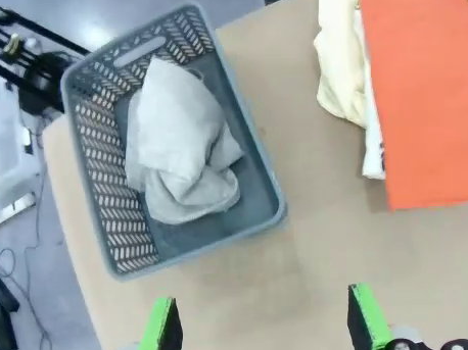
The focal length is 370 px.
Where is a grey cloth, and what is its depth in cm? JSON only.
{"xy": [181, 150], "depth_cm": 42.3}
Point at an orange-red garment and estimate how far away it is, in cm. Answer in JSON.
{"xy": [437, 77], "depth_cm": 37.0}
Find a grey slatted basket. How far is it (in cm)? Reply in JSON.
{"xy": [140, 245], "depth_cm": 49.3}
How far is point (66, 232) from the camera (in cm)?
57.6
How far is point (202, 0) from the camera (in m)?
1.56
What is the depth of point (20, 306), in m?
1.63
